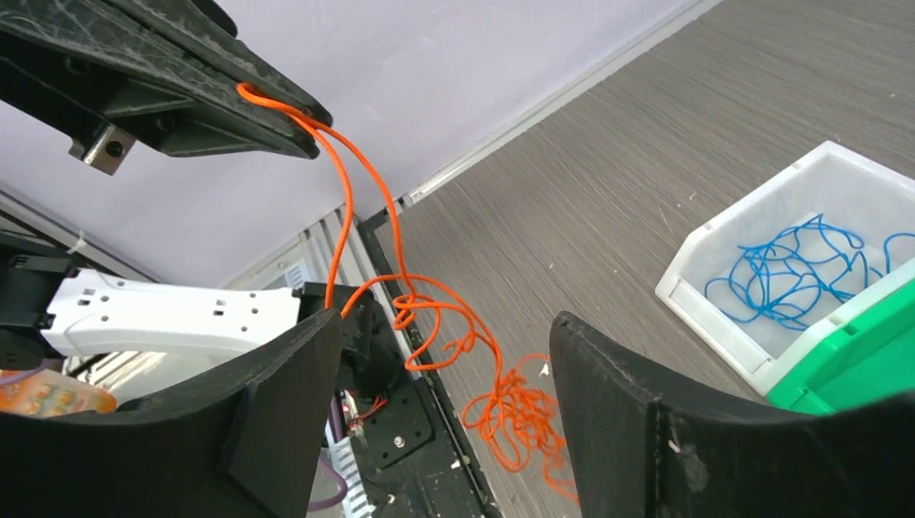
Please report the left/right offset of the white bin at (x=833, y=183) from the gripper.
right 12.8 in
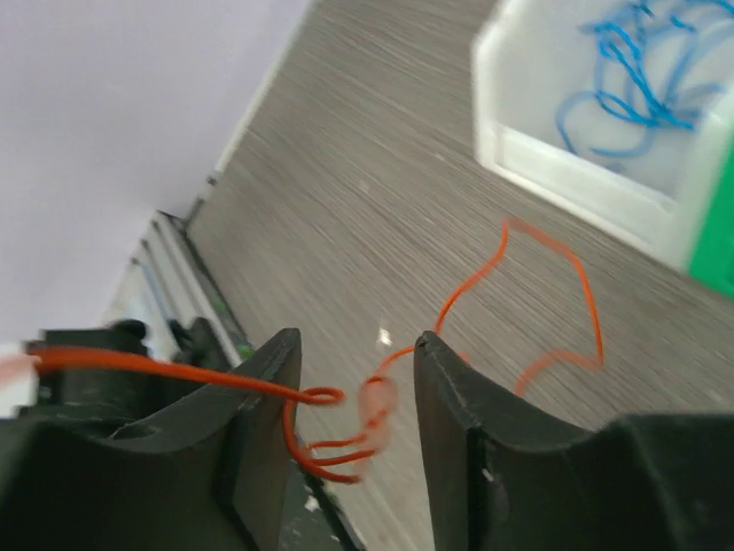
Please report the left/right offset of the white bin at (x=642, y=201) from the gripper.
right 4.5 in
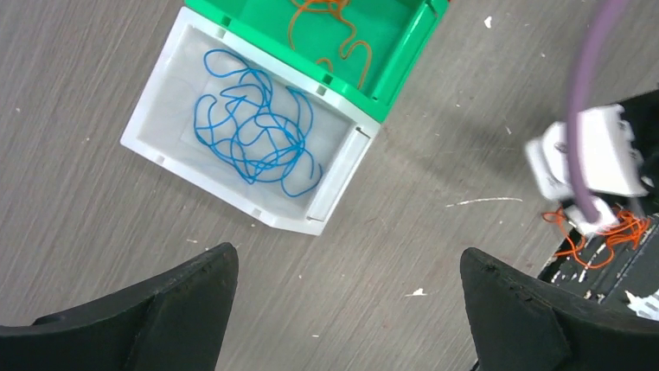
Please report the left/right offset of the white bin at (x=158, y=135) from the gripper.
left 6.6 in
